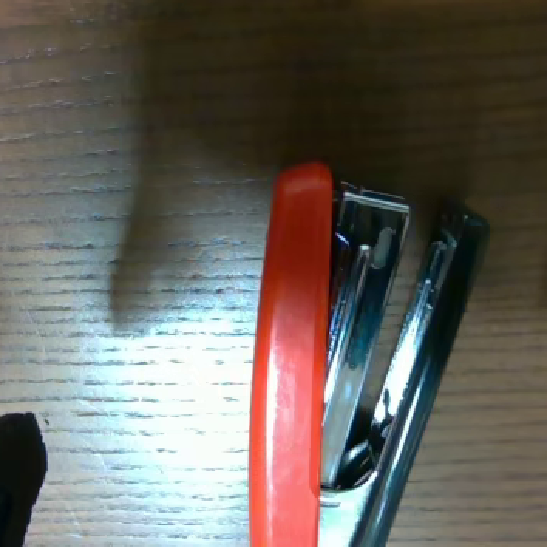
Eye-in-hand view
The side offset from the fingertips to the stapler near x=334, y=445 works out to 1.1 centimetres right.
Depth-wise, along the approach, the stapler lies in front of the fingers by 1.3 centimetres.
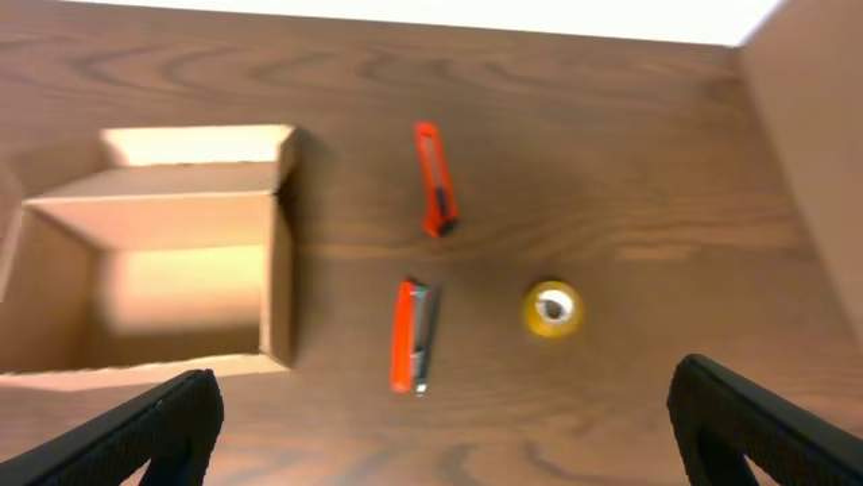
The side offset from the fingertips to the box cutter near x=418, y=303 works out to 1.1 centimetres left.
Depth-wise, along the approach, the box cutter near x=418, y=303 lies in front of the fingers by 31.1 centimetres.
